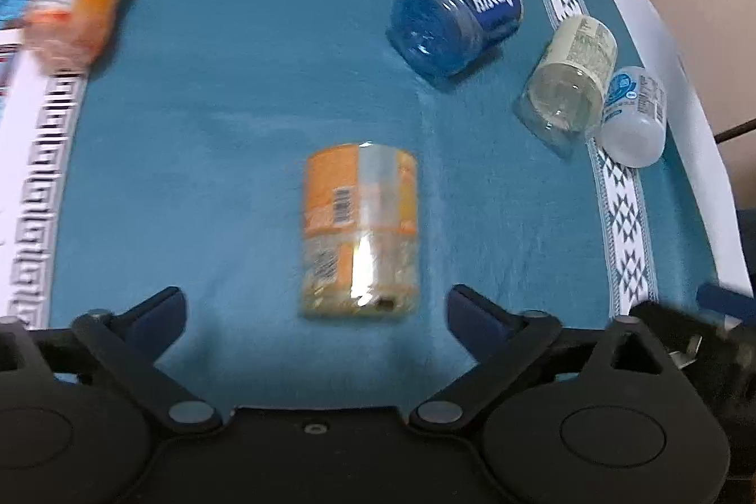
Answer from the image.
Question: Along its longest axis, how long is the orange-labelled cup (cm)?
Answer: 8.0 centimeters.

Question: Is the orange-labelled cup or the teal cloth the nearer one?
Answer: The orange-labelled cup.

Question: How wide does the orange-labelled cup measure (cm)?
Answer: 5.5 centimeters.

